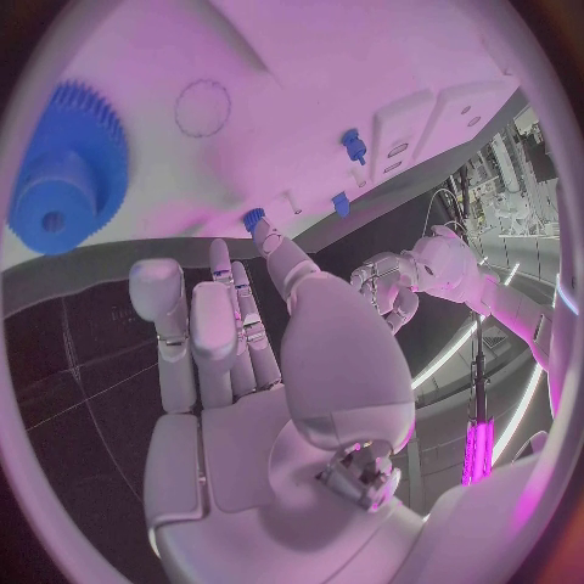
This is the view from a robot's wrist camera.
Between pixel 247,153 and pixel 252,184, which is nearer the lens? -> Pixel 247,153 is closer.
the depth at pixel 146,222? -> Around 8.4 cm.
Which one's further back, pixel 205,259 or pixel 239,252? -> That would be pixel 239,252.
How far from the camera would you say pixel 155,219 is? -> Its depth is about 8.8 cm.
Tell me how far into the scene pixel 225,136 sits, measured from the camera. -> Depth: 6.5 cm.
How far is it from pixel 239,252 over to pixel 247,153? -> About 18.1 cm.
